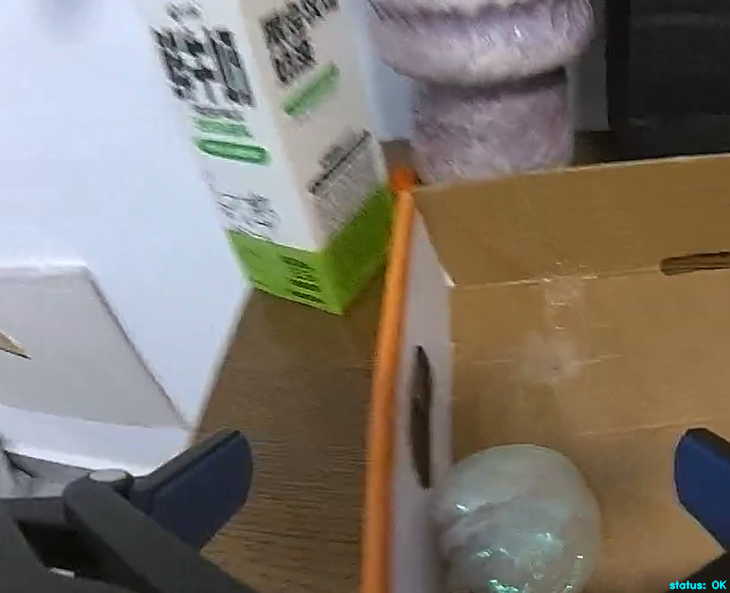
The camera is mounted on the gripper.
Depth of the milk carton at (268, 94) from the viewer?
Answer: roughly 0.280m
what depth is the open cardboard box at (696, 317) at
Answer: roughly 0.311m
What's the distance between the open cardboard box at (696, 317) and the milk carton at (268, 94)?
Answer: roughly 0.236m
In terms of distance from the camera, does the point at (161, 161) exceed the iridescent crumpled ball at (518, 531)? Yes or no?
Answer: yes
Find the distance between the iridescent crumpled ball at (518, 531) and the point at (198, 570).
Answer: roughly 0.164m
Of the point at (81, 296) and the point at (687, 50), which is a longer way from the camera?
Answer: the point at (81, 296)
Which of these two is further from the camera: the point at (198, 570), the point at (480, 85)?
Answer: the point at (480, 85)
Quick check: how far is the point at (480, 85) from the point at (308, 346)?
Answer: roughly 0.169m
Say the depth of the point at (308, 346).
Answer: roughly 0.361m
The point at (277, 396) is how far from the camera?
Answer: roughly 0.343m
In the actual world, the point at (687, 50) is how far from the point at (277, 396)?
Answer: roughly 0.287m
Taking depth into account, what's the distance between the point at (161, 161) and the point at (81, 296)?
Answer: roughly 0.264m
